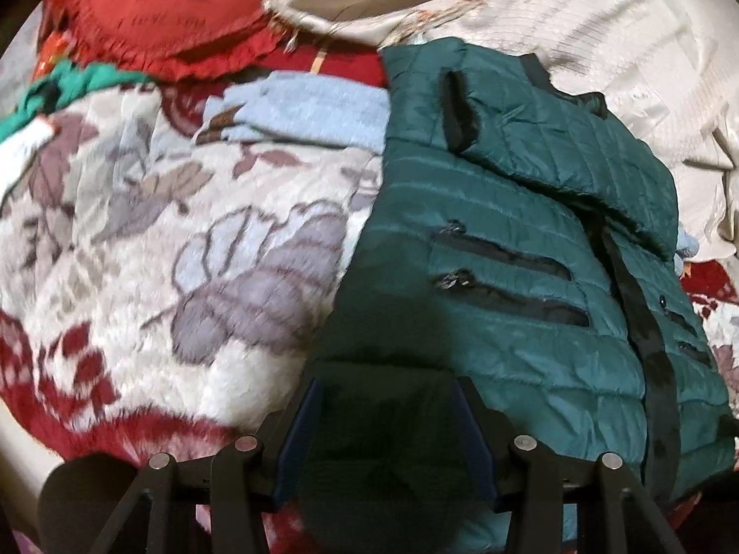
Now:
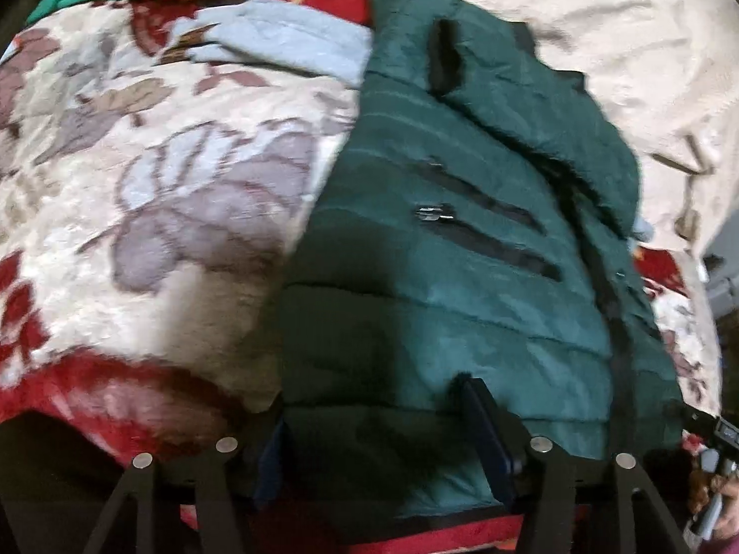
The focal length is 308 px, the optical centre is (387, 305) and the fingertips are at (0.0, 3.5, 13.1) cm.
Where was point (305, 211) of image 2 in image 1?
[334, 291]
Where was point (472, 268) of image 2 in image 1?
[490, 328]
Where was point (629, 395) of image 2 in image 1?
[674, 430]
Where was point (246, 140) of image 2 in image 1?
[280, 225]
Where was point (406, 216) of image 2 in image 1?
[424, 287]
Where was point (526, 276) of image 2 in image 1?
[548, 328]
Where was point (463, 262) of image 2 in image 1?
[480, 324]
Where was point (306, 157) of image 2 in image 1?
[333, 237]
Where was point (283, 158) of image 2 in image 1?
[313, 241]
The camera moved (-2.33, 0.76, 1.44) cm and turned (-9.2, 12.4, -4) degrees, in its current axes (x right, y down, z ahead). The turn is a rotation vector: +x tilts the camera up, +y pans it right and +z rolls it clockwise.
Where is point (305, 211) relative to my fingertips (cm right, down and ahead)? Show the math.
Same point in image 1: (334, 291)
Lens distortion: too large to triangulate
Depth by eye ≈ 13.6 cm
Right of the camera ≈ -3.8 cm
Down from the camera ≈ -4.4 cm
From the fingertips = (right, down, depth) − fingertips = (-3.8, -4.4, 13.6) − (0.0, 3.5, 13.1) = (-3.8, -7.9, 0.5) cm
Between the fingers? no
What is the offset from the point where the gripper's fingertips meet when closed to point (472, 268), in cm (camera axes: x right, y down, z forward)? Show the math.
Same point in image 1: (490, 328)
Lens distortion: small
Corrected for the turn = (490, 328) rotated by (9.2, -12.4, 4) degrees = (420, 283)
Parallax in x = 420 − 472 = -52 px
Pixels from centre = 420 − 387 = 33 px
Depth = (focal length × move right − pixels from centre × move ahead) / parallax = (308 × (-2.33) − 33 × 1.44) / (-52) = (-717.64 − 47.52) / (-52) = -765.16 / (-52) = 14.7 cm
Right of the camera = (x − centre x) × depth / focal length = (472 − 387) × 14.7 / 308 = 4.1 cm
Down from the camera = (y − centre y) × depth / focal length = (268 − 305) × 14.7 / 308 = -1.8 cm
From the fingertips = (right, down, depth) − fingertips = (4.1, -1.8, 14.7) − (0.0, 3.5, 13.1) = (4.1, -5.3, 1.6) cm
Between the fingers? no
